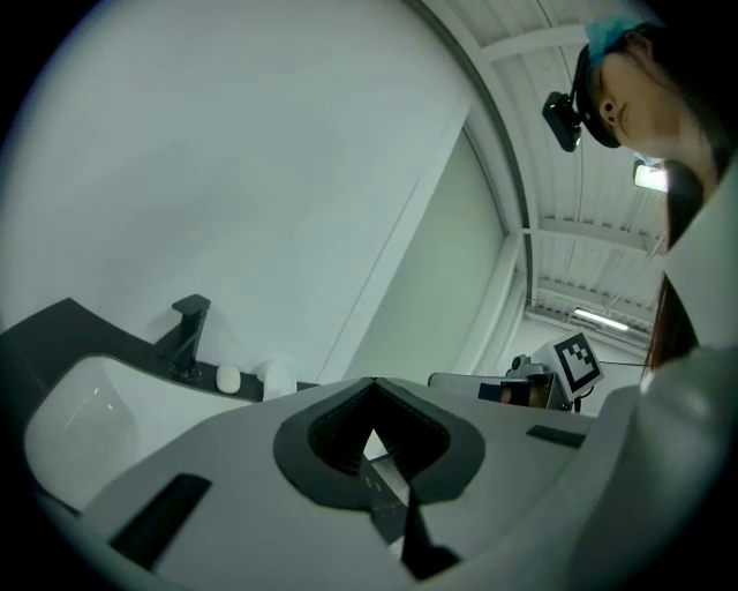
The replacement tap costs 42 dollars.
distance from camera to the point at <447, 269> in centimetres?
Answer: I'd estimate 107.8 cm.
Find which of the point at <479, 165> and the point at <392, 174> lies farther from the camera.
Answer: The point at <479, 165> is the more distant one.
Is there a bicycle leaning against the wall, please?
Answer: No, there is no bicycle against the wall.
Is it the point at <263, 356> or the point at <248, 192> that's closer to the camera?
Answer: The point at <248, 192> is the nearer one.
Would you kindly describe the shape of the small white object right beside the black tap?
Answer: Rounded, roughly oval
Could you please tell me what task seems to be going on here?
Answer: A person wearing head-mounted gear seems to be using a hand-held gripper near a sink.
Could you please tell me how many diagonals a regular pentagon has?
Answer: A regular pentagon has five diagonals.
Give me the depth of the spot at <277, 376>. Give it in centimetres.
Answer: Approximately 39.9 cm.
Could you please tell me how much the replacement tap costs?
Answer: 42 dollars
